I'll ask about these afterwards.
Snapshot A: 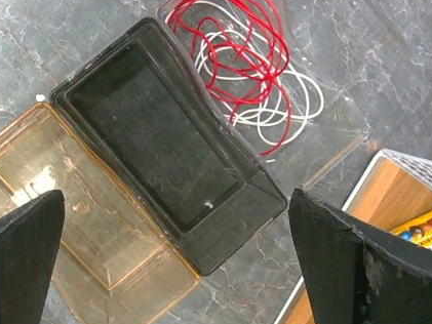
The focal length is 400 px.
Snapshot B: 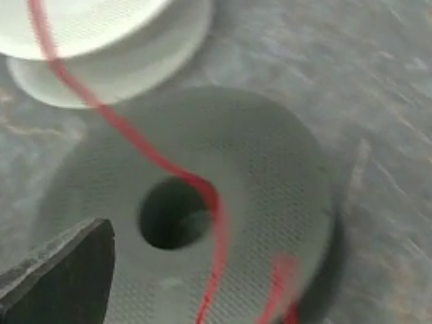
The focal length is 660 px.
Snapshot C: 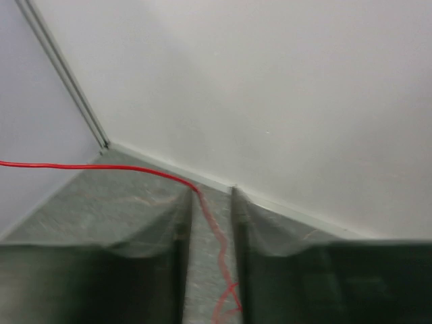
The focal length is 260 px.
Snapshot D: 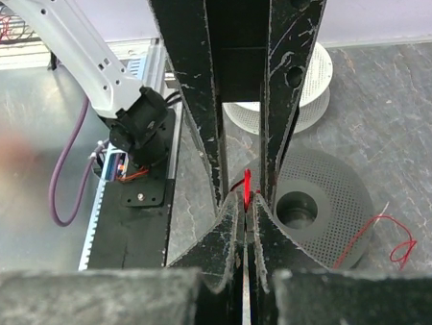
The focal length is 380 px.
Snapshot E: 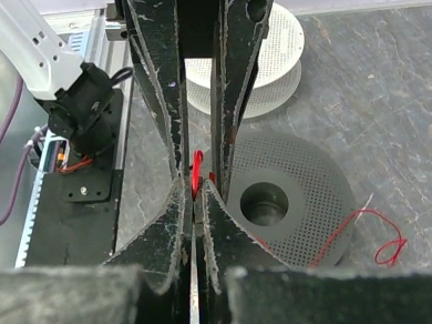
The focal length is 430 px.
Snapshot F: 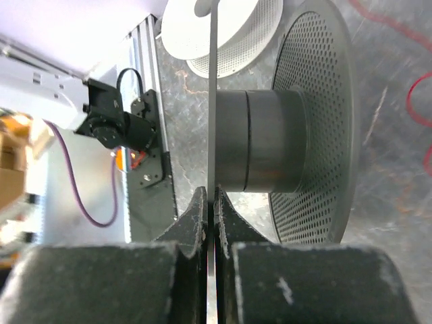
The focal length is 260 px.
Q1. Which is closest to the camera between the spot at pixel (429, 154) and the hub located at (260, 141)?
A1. the hub located at (260, 141)

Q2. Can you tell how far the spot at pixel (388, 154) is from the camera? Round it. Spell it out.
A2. twenty-eight centimetres

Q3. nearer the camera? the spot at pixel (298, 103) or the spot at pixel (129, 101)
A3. the spot at pixel (298, 103)

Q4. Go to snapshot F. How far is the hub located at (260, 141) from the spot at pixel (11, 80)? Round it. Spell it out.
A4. thirty-two centimetres

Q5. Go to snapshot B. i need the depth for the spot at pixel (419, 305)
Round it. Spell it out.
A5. forty-two centimetres

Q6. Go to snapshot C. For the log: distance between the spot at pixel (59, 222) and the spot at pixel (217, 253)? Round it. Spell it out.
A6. forty-three centimetres

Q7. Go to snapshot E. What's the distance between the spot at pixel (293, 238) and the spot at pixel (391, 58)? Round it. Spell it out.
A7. thirty-seven centimetres

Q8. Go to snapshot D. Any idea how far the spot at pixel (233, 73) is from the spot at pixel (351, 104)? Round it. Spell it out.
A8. fifty-three centimetres

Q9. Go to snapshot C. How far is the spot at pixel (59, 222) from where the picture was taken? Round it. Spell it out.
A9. sixty-eight centimetres

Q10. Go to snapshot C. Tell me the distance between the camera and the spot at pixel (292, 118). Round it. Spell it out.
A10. forty-six centimetres

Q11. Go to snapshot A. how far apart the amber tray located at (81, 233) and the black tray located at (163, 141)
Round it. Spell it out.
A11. ten centimetres

